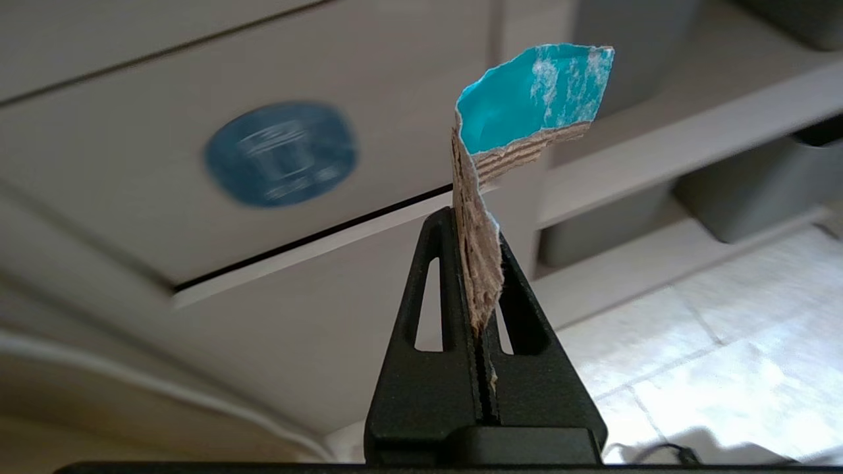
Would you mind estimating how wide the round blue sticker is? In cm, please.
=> 10.0
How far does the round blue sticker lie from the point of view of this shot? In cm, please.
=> 30.2
